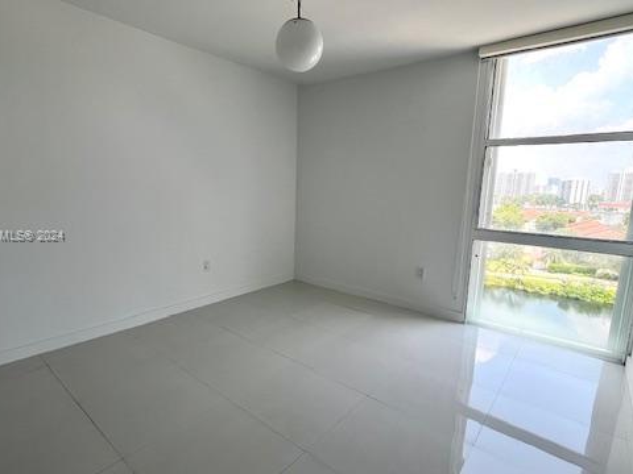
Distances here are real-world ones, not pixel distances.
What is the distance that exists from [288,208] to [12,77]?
2815mm

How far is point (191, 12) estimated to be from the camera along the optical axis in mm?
2350

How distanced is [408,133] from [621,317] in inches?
90.1

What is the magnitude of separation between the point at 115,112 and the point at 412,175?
271 cm

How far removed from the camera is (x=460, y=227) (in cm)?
322

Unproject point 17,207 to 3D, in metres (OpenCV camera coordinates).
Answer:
(-2.03, -0.20, 2.19)

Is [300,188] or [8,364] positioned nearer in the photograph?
[8,364]

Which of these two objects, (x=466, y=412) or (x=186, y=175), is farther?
(x=186, y=175)

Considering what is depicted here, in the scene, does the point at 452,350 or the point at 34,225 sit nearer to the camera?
the point at 34,225

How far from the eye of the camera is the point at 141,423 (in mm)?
1766

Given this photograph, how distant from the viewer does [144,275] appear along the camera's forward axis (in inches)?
116

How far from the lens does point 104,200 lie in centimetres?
262

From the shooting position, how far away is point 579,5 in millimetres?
2204

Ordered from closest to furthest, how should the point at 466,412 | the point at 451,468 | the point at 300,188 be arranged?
the point at 451,468
the point at 466,412
the point at 300,188

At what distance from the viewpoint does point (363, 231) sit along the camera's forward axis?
3877mm

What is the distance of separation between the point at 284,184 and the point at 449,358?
2663mm

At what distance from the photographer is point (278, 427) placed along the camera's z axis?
179cm

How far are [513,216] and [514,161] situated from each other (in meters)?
0.48

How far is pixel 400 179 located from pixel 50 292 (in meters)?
3.20

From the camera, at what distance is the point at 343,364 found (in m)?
2.47

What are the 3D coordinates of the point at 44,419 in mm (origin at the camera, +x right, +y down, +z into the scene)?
(-1474, 987, 1755)

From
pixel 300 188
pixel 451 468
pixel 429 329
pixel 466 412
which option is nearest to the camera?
pixel 451 468

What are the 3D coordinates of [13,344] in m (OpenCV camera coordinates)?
(-2.11, 0.75, 2.26)
